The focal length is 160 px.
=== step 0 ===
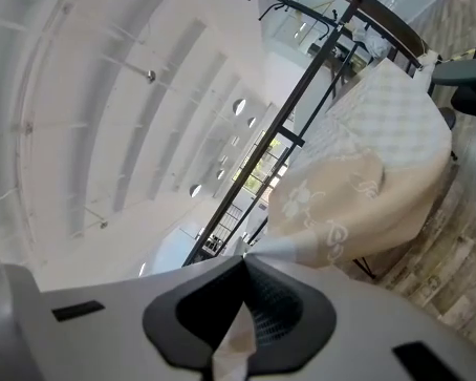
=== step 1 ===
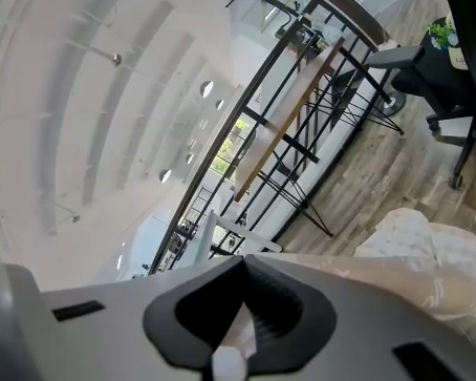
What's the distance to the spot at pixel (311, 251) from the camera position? Roughly 43.4 inches
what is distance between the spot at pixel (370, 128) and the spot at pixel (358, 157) Roughly 11.9 inches
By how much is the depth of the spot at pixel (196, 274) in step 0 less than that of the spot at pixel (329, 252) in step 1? 34.7 inches
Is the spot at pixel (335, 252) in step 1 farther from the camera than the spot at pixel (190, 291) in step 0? Yes
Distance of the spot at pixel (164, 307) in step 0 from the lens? Roughly 2.1 inches
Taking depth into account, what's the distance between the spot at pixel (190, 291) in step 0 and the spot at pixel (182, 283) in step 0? Roughly 0.3 inches
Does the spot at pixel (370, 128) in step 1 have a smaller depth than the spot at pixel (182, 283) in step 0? No
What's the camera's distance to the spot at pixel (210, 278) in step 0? Roughly 2.9 inches
